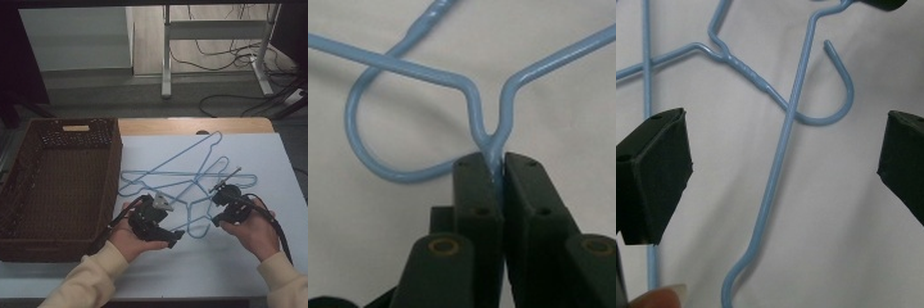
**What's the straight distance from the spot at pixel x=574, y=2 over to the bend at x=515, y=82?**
4cm

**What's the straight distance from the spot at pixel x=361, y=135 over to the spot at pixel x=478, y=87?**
5cm

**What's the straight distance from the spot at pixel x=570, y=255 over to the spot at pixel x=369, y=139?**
10cm

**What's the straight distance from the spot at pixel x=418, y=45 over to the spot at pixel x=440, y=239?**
10cm

